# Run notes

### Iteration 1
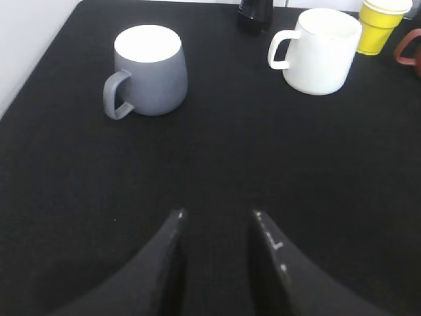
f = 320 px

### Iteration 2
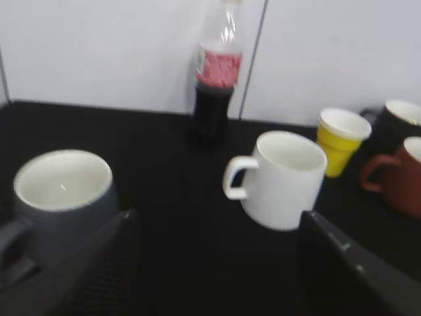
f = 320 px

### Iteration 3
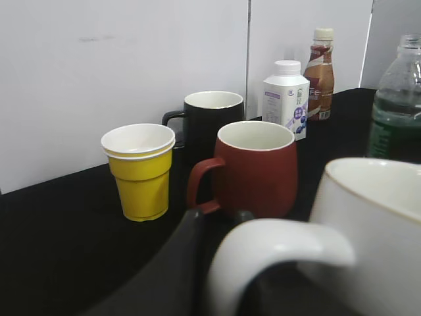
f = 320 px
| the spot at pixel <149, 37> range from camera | 0.445 m |
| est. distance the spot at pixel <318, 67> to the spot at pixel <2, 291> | 0.535 m |
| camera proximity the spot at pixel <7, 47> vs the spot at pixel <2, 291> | the spot at pixel <2, 291> |
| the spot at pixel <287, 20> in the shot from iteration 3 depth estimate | 0.606 m |
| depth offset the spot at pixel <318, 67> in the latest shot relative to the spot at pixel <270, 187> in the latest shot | 0.268 m |
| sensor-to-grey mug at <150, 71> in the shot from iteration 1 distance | 0.363 m |
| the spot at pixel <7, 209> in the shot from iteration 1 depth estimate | 0.313 m |
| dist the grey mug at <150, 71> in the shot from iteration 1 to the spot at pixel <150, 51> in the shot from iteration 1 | 0.042 m |
